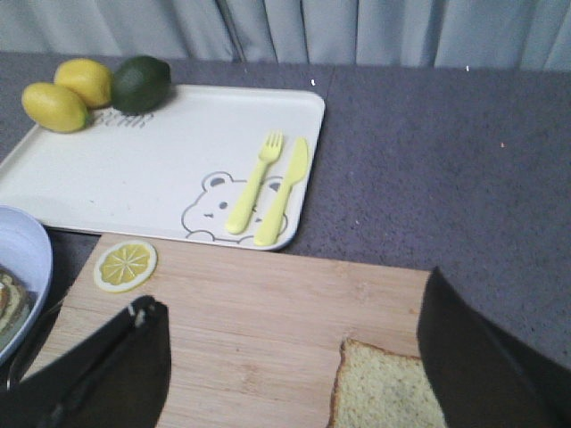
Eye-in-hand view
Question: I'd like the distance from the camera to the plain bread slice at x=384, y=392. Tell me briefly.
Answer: 31.7 centimetres, roughly.

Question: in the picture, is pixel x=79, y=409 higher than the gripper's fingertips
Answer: No.

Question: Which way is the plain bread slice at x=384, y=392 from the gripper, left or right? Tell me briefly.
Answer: Easy: right.

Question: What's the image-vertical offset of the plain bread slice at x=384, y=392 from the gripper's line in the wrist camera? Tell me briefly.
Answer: Looks like 16.7 centimetres down.

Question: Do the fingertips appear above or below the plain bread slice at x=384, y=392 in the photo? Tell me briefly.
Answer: In the photo, the fingertips are above the plain bread slice at x=384, y=392.

